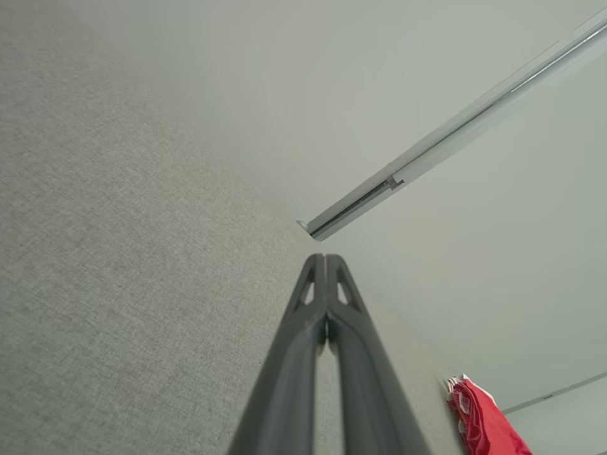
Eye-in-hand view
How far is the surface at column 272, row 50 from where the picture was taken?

Maybe 64 centimetres.

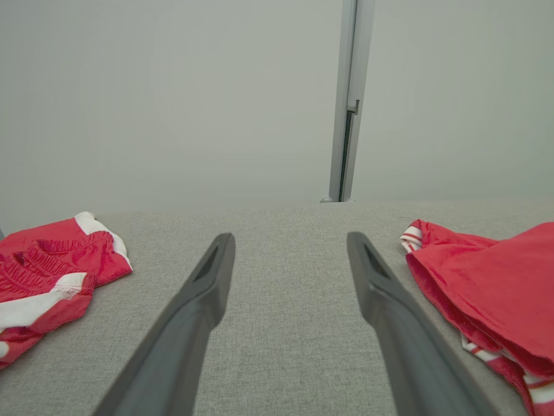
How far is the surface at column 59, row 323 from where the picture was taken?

Maybe 24 centimetres.

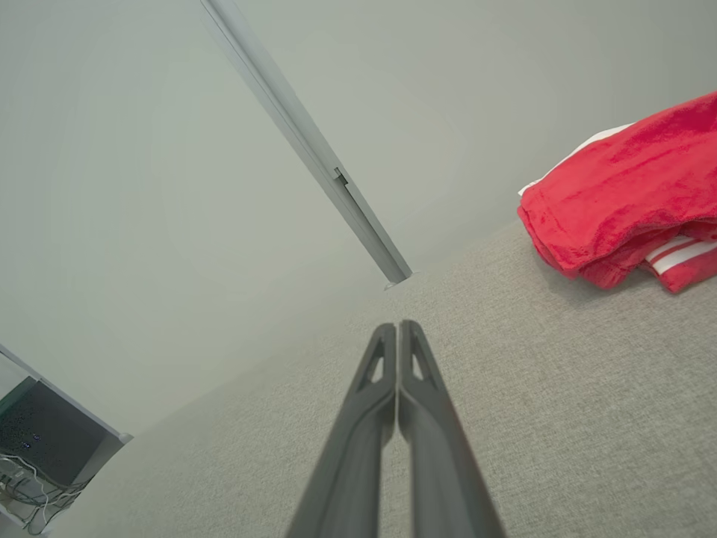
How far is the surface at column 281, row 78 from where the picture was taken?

Maybe 67 centimetres.

